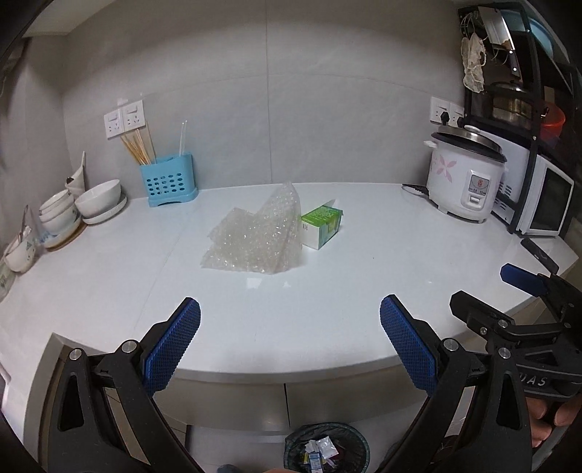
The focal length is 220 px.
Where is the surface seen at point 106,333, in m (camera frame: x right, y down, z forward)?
(-0.268, 0.138, 0.225)

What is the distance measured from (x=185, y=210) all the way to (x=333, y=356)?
0.50 metres

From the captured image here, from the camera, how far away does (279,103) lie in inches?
20.80

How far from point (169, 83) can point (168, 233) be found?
437 mm

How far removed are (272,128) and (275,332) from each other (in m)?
0.52

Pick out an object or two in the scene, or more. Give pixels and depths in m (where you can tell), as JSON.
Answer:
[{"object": "white rice cooker", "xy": [465, 177], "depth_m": 0.408}, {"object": "blue utensil holder", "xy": [168, 183], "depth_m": 0.550}, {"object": "white counter", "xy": [327, 309], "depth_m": 0.280}, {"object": "dark mesh trash bin", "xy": [327, 451]}, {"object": "microwave", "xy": [542, 200]}]

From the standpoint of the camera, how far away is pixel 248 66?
0.46 m

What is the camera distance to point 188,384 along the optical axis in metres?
0.28

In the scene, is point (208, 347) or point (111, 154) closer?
point (208, 347)

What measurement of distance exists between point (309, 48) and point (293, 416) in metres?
0.95

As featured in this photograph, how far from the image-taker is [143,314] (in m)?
0.26

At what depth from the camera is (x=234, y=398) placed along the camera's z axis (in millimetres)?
310

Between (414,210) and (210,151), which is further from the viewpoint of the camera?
(210,151)

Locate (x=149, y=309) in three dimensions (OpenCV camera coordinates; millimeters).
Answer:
(-205, 103, 273)

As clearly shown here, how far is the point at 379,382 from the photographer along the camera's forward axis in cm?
31.7

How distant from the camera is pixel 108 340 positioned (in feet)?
0.71

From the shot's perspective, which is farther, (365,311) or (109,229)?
(109,229)

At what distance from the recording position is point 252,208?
531 mm
